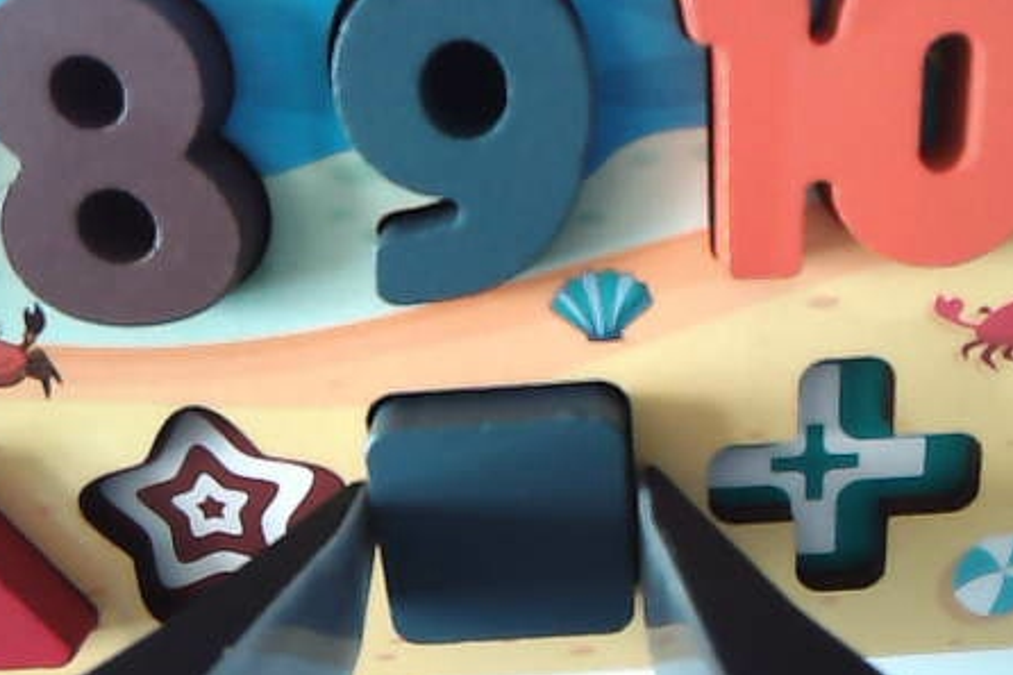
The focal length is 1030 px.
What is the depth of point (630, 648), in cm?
15.6
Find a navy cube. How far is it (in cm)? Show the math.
Pixel: (503, 489)
Endpoints: (495, 388), (511, 638)
Size in pixels = sqrt((511 - 495)^2 + (638 - 388)^2) = 251 px
True size: about 3.1 cm
Depth = focal length * true size / size in pixels = 1030 * 3.1 / 251 = 12.7 cm
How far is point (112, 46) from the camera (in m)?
0.116
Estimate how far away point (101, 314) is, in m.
0.128
